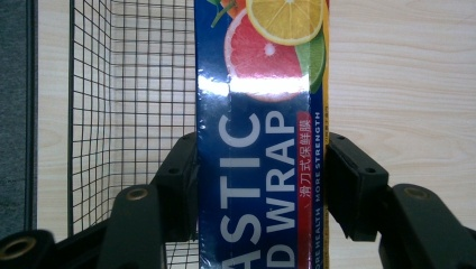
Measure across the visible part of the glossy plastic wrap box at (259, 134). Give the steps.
Physical size ≈ 4.0 cm
Edges: (197, 134), (328, 134)
Size in pixels = 328 − 197 = 131 px
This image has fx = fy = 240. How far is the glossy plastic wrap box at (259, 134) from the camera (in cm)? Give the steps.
Depth = focal length × physical size ÷ size in pixels = 240 × 4.0 ÷ 131 = 7.3 cm
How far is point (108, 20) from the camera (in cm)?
25.3
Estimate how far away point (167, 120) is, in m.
0.27
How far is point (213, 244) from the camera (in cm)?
7.2
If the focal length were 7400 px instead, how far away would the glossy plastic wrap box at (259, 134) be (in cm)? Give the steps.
Depth = focal length × physical size ÷ size in pixels = 7400 × 4.0 ÷ 131 = 226.0 cm
